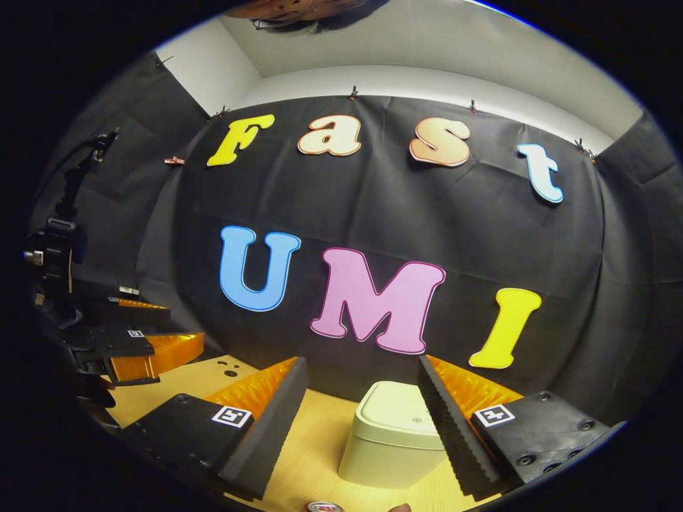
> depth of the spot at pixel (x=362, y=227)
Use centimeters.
63.9
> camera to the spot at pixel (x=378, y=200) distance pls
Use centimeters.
63.5
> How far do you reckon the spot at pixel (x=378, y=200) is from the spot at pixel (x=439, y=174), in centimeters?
21.2
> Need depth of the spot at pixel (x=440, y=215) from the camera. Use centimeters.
58.6
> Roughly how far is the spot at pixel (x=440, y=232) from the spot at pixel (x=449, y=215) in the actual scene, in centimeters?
6.5
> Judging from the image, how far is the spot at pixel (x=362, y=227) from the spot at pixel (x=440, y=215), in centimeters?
22.5
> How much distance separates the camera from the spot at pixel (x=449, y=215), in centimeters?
57.7
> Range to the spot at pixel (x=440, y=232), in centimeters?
57.9
